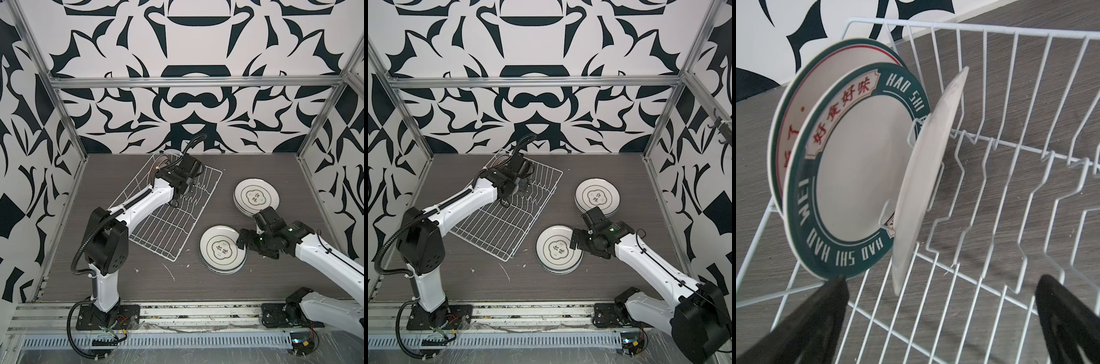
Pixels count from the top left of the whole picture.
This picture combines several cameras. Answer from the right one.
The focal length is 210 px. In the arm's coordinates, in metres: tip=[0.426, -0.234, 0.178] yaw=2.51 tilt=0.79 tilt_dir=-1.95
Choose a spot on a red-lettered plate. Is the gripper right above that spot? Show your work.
Red-lettered plate: at (788, 122)
Spot straight below the gripper: (970, 258)
Gap right in the picture ≈ -0.093 m
Gap up in the picture ≈ 0.087 m
Picture right, in the arm's axes = (cos(yaw), sin(yaw)) = (cos(2.51), sin(2.51)) = (-0.807, 0.590)
Picture up, in the arm's axes = (-sin(yaw), cos(yaw)) = (-0.590, -0.807)
Move = gap right * picture right + gap up * picture up = -0.093 * (-0.807, 0.590) + 0.087 * (-0.590, -0.807) = (0.024, -0.125) m
Goal = tip + move = (0.426, -0.234) + (0.024, -0.125) = (0.450, -0.359) m
Distance to move = sqrt(0.024^2 + (-0.125)^2) = 0.127 m
Lined up (within 0.02 m)? 0.127 >= 0.02, so no
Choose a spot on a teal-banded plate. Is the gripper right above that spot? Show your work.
Teal-banded plate: at (844, 173)
Spot straight below the gripper: (970, 258)
Gap right in the picture ≈ -0.085 m
Gap up in the picture ≈ 0.068 m
Picture right, in the arm's axes = (cos(yaw), sin(yaw)) = (cos(2.51), sin(2.51)) = (-0.807, 0.590)
Picture up, in the arm's axes = (-sin(yaw), cos(yaw)) = (-0.590, -0.807)
Move = gap right * picture right + gap up * picture up = -0.085 * (-0.807, 0.590) + 0.068 * (-0.590, -0.807) = (0.028, -0.105) m
Goal = tip + move = (0.426, -0.234) + (0.028, -0.105) = (0.454, -0.339) m
Distance to move = sqrt(0.028^2 + (-0.105)^2) = 0.109 m
Lined up (within 0.02 m)? 0.109 >= 0.02, so no
